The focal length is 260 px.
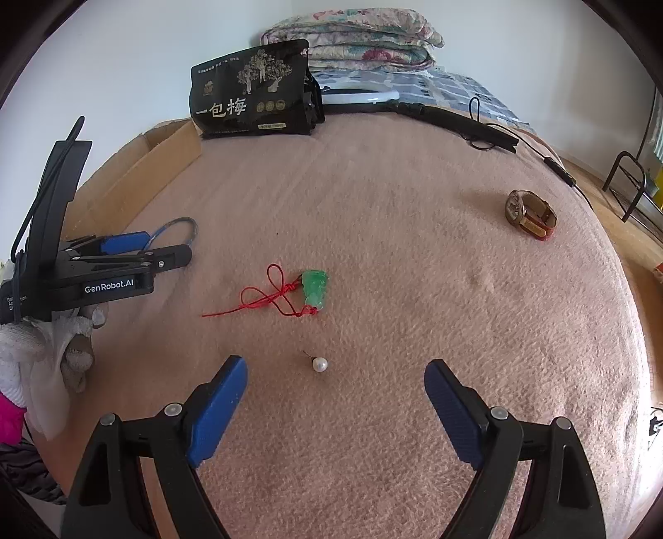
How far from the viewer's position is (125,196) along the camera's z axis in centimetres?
21.9

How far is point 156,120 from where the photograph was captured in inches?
18.72

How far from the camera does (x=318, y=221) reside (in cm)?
20.6

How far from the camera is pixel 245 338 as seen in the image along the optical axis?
154 millimetres

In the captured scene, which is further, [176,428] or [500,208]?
[500,208]

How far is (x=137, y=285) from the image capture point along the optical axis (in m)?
0.13

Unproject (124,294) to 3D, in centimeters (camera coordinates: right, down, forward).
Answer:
(-12.9, 0.3, 11.8)

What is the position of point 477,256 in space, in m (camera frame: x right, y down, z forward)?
(0.113, -0.025, 0.176)

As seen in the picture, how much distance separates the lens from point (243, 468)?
0.360 ft

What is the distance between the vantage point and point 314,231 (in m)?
0.20

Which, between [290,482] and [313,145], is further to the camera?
[313,145]

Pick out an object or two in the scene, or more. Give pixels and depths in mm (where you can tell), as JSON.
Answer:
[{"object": "watch", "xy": [530, 213]}, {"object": "pearl earring", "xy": [319, 365], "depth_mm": 138}]

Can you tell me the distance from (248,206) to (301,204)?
0.172ft

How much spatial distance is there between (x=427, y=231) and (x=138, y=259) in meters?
0.21

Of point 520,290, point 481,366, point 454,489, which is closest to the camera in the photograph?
point 454,489

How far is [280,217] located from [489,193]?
0.716 ft

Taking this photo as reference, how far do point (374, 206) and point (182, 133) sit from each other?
0.29 metres

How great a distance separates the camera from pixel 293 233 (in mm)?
201
